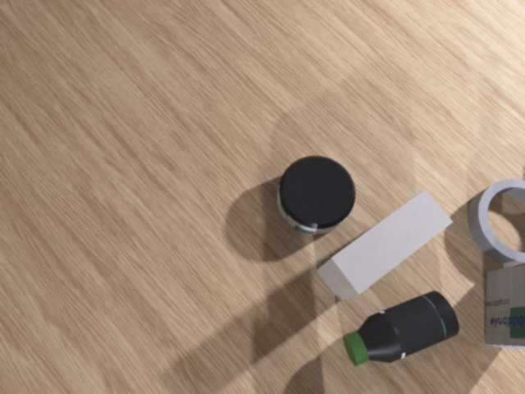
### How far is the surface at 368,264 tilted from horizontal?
about 0 degrees

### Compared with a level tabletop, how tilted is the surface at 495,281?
about 90 degrees

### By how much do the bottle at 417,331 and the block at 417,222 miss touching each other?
about 0.028 meters

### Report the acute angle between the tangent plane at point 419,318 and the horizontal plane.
about 15 degrees

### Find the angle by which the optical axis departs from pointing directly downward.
about 18 degrees

